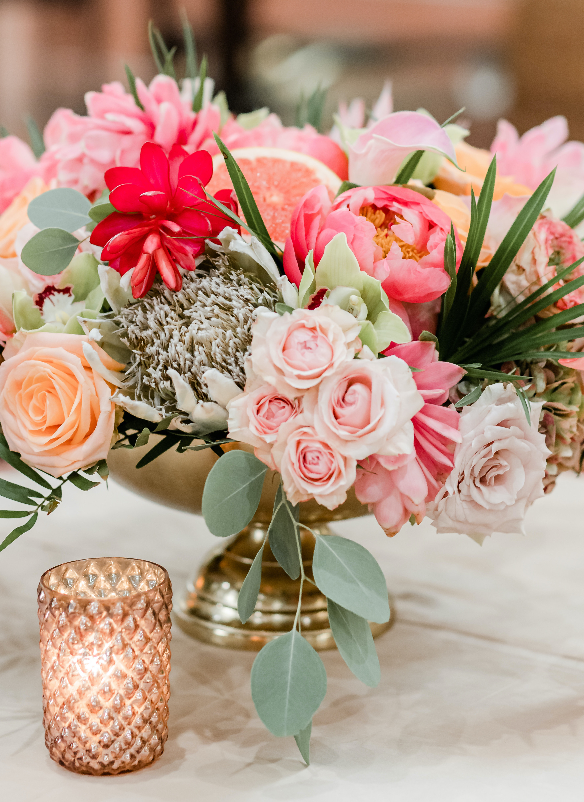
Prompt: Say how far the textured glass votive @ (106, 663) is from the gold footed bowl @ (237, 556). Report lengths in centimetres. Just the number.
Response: 24.9

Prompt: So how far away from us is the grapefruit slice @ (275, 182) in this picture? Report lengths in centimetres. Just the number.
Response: 81.2

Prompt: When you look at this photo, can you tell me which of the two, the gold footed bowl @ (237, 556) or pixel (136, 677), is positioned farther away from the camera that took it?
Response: gold footed bowl @ (237, 556)

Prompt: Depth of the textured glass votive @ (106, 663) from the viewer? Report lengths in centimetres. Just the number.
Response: 69.4

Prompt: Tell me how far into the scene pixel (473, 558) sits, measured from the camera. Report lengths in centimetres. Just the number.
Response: 106.9

